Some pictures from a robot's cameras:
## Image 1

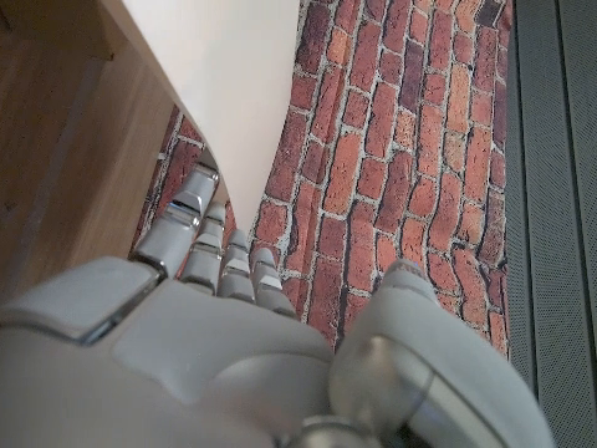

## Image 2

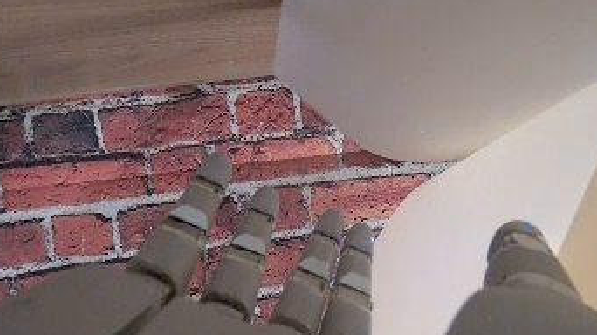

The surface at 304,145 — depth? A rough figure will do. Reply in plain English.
It's about 23 inches away.
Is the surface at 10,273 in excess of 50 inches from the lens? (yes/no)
No
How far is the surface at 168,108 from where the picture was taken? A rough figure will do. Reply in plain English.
Its depth is about 23 inches.
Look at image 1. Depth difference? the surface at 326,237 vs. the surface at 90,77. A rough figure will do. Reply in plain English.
About 13 inches further away.
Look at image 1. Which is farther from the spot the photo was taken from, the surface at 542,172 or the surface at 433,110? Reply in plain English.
The more distant is the surface at 542,172.
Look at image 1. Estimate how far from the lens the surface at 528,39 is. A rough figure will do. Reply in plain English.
The depth is 66 inches.
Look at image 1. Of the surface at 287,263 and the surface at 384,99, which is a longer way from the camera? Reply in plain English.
My answer is the surface at 384,99.
